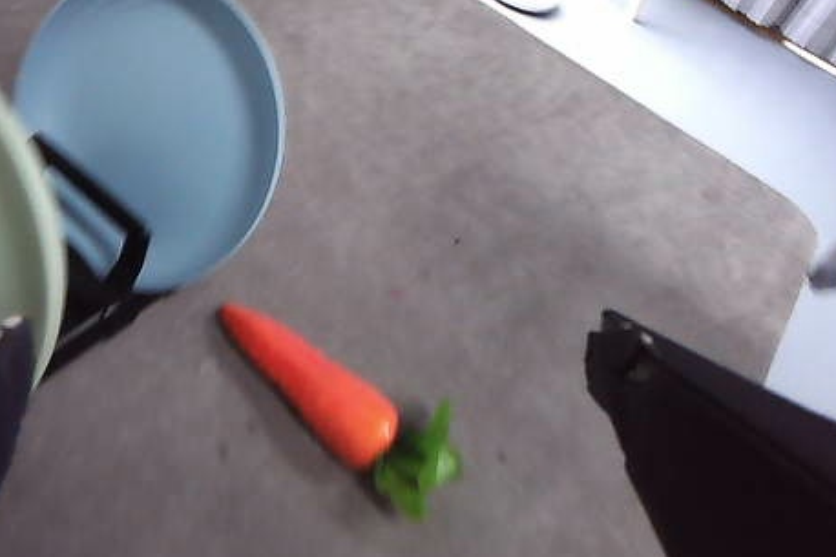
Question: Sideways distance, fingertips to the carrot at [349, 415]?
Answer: 2.0 cm right.

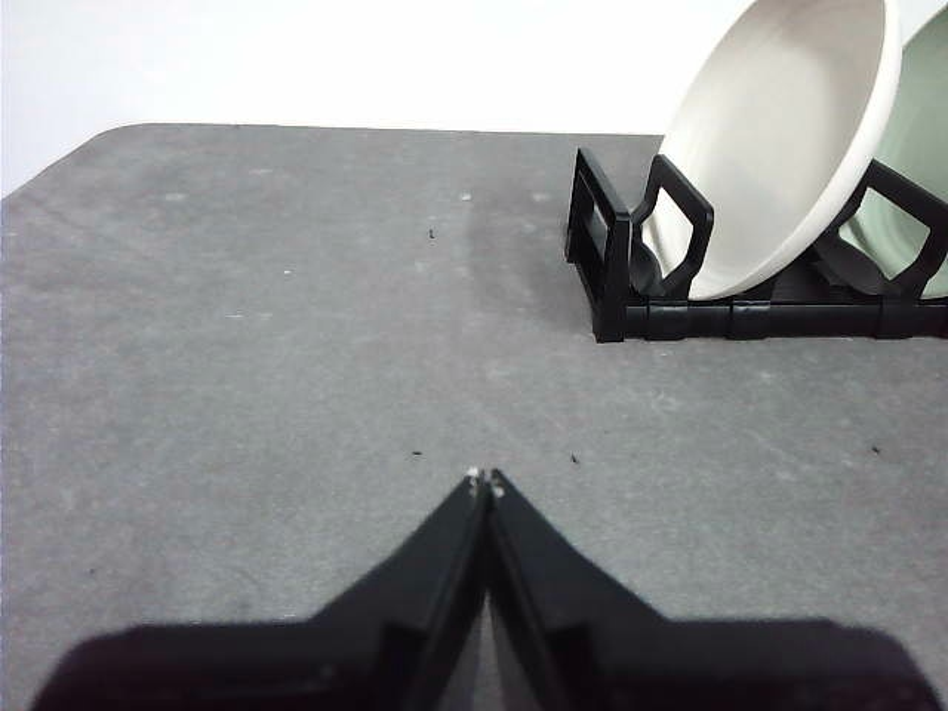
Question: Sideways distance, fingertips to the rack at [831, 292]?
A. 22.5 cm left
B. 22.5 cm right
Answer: B. 22.5 cm right

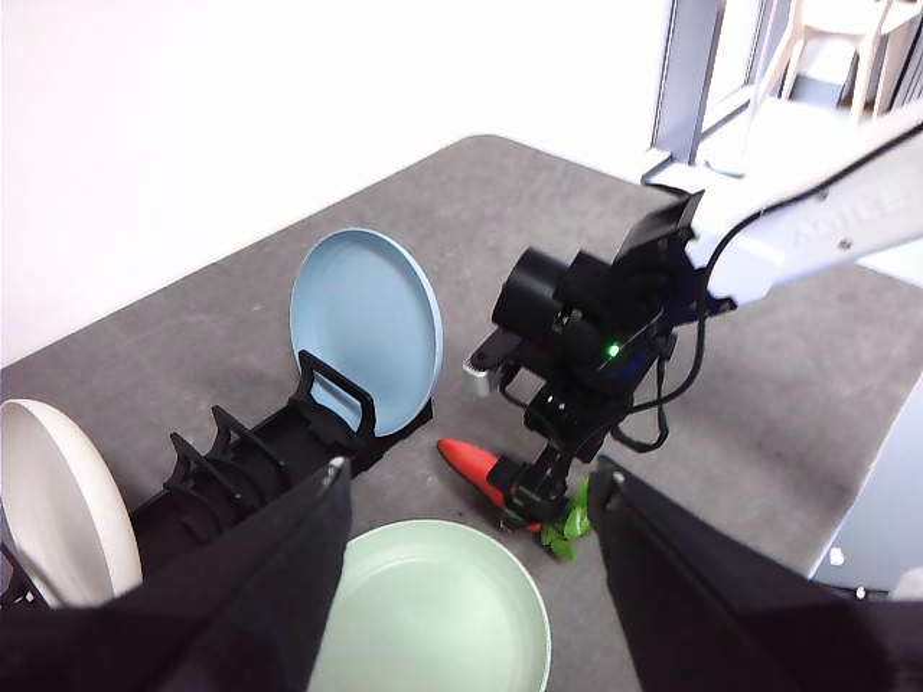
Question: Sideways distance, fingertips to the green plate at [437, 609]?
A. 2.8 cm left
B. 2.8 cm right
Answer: A. 2.8 cm left

